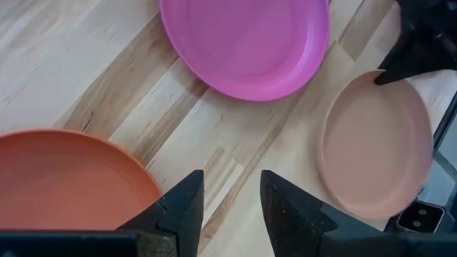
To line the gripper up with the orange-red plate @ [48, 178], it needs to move 155mm left.
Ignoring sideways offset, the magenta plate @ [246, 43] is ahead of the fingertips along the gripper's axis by 208mm.
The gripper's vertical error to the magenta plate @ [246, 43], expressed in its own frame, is 60mm up.
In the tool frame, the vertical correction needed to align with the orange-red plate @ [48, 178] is 53mm down.
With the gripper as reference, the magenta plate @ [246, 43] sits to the right.
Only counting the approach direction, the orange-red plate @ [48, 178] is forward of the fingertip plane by 97mm.
